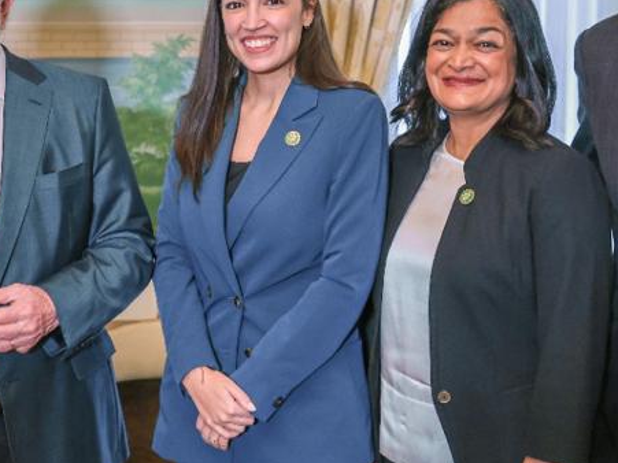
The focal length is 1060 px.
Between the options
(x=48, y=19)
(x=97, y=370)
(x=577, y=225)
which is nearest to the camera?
(x=577, y=225)

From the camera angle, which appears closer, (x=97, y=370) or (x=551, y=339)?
(x=551, y=339)

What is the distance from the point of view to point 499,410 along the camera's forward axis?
1.82m

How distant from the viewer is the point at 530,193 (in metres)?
1.81

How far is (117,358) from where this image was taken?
3.19m

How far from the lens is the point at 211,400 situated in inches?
75.8

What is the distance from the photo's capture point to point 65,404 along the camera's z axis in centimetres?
203

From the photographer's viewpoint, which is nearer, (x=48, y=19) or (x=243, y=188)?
(x=243, y=188)

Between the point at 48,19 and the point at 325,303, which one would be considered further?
the point at 48,19

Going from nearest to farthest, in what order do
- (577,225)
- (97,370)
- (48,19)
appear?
1. (577,225)
2. (97,370)
3. (48,19)

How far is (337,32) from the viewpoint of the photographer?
3.23 meters

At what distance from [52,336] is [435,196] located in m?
0.75

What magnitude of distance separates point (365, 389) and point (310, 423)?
4.9 inches

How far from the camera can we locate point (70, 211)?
2.03m

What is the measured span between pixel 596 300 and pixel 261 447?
649 mm

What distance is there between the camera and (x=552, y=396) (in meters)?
1.78

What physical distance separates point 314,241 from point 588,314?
0.50 m

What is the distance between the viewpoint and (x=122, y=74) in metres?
3.37

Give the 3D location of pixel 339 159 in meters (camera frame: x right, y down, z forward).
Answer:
(0.05, -0.13, 1.96)

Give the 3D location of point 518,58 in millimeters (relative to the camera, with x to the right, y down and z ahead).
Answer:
(369, -307, 1897)

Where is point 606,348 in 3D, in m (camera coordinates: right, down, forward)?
(0.51, 0.20, 1.90)

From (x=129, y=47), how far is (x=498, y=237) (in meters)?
1.88

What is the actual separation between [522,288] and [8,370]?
3.07 feet
